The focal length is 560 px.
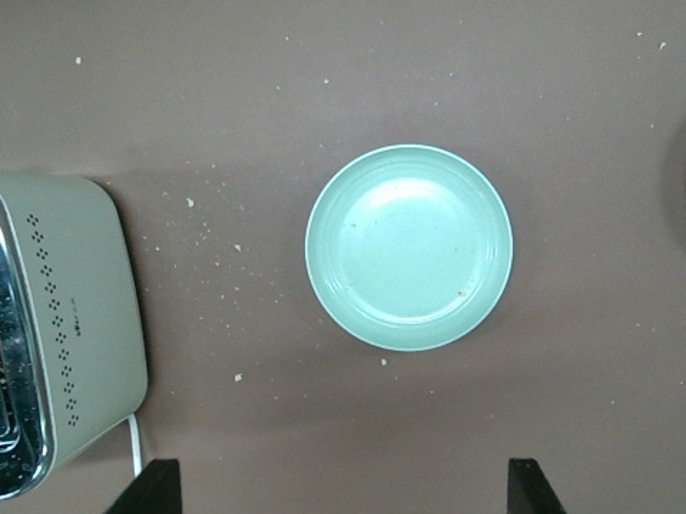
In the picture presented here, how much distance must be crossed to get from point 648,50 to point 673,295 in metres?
0.238

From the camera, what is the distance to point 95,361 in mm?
478

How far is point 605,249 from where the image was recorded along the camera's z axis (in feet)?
1.733

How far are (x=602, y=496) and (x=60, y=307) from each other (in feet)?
1.771

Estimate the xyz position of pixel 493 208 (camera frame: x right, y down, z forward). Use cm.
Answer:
(14.3, -4.6, 51.9)

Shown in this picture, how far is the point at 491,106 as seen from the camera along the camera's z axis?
526 millimetres

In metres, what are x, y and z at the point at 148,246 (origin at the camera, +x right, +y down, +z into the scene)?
(-0.195, -0.010, 0.572)

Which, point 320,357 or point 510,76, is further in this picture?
point 320,357

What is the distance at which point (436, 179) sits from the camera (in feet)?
1.735

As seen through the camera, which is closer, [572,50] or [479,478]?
[572,50]

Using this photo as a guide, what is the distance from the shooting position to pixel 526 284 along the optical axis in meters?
0.539

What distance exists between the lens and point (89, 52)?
558 mm

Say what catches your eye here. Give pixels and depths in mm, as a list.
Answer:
- green plate (407,248): 540 mm

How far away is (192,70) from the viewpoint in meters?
0.550

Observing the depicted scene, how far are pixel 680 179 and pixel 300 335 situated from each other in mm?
404

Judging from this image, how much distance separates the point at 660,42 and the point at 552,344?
308 millimetres

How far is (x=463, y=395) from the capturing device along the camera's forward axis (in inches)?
21.88
